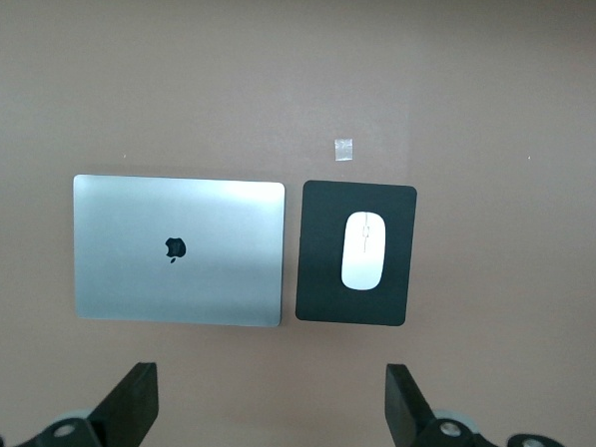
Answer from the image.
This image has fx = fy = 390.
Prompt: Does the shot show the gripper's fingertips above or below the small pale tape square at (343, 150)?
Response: The gripper's fingertips appear below the small pale tape square at (343, 150) in the shot.

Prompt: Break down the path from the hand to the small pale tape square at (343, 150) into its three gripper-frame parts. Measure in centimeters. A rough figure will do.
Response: To get to the small pale tape square at (343, 150): 8 cm right, 14 cm up and 40 cm forward.

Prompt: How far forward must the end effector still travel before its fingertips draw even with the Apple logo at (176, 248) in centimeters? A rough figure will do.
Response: About 39 cm along the axis.

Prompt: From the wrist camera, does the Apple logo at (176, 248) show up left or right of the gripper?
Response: The answer is left.

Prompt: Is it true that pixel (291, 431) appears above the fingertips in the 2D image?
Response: No.

